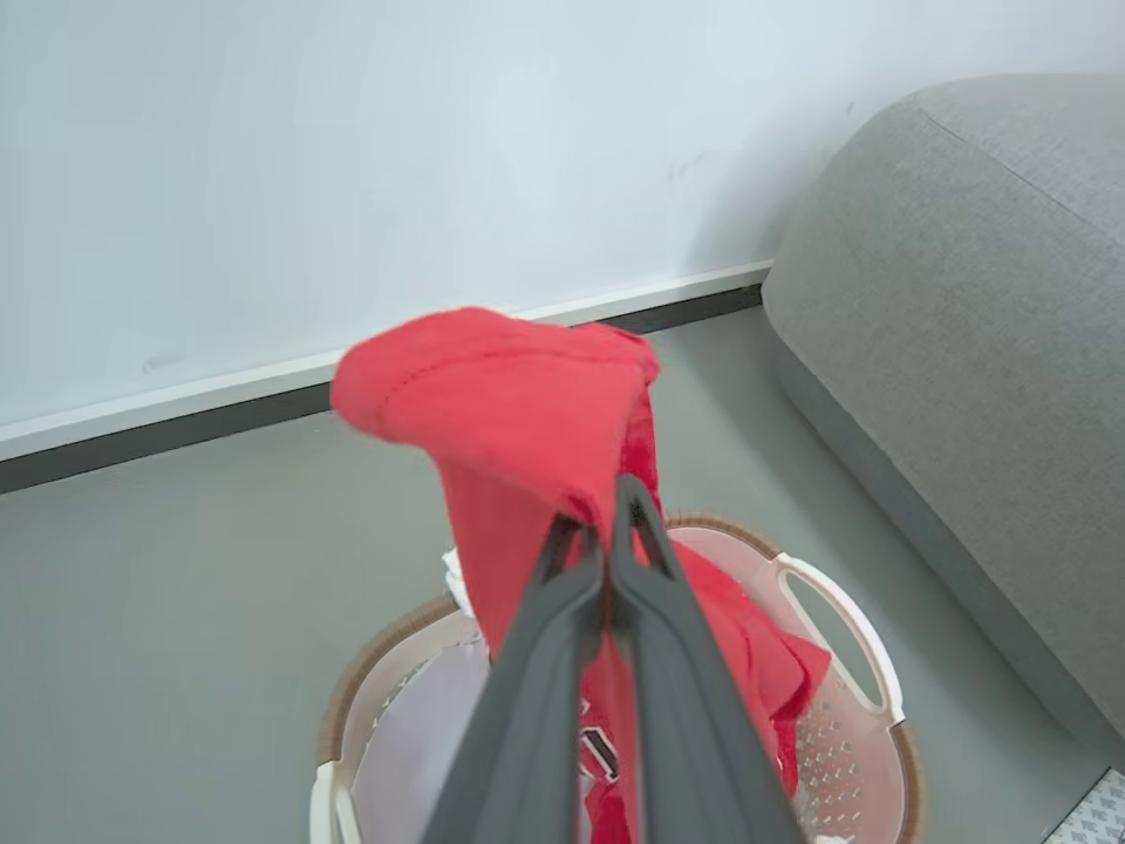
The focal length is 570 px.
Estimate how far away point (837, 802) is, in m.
0.350
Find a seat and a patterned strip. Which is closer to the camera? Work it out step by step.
Seat: pixel (1072, 352), depth ≈ 35.9 cm
Patterned strip: pixel (1102, 811), depth ≈ 44.6 cm
Compare the depths: 35.9 < 44.6
Closer to the camera: seat
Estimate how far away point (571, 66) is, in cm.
43.8
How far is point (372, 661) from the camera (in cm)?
30.5
